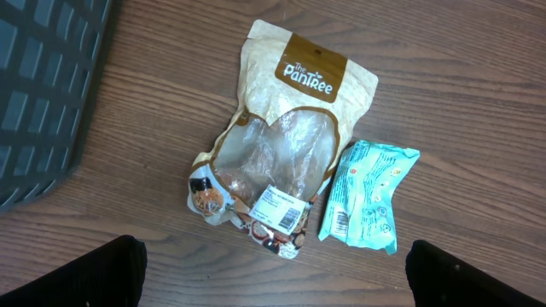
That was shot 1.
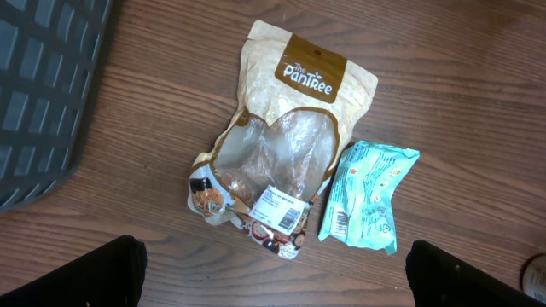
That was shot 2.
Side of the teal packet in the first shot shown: right.
